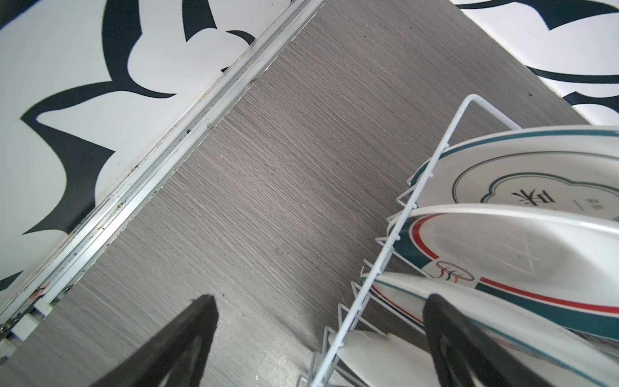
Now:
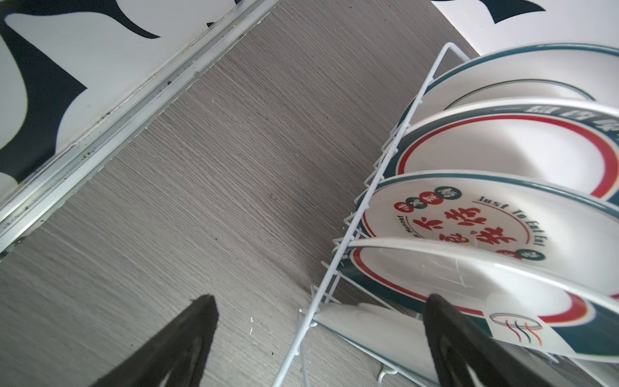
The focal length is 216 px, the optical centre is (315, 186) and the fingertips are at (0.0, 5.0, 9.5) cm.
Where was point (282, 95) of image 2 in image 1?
[290, 143]
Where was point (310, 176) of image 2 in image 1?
[318, 228]
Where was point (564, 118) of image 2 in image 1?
out of view
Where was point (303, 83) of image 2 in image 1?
[311, 128]
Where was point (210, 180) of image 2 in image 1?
[218, 236]
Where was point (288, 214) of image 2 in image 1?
[294, 270]
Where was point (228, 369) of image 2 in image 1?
out of view
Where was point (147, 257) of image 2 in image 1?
[162, 312]
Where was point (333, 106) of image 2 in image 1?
[344, 150]
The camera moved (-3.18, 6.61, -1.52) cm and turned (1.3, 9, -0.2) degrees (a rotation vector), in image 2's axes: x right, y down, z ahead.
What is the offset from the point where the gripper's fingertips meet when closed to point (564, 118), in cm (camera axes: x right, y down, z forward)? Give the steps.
In image 1: out of view, so can't triangulate
Depth by eye ≈ 13.1 cm
Right of the camera ≈ 15.2 cm
Down from the camera ≈ -3.9 cm
From the fingertips = (right, down, depth) - fingertips = (15.2, -3.9, 13.1) - (0.0, 5.0, 9.5) = (15.2, -8.9, 3.6) cm
Between the fingers? no
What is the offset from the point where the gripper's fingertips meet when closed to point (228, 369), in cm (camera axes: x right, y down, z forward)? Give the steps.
In image 1: out of view, so can't triangulate
Depth by eye ≈ 22.2 cm
Right of the camera ≈ -8.9 cm
Down from the camera ≈ 17.6 cm
From the fingertips = (right, down, depth) - fingertips = (-8.9, 17.6, 22.2) - (0.0, 5.0, 9.5) = (-8.9, 12.6, 12.7) cm
Between the fingers? no
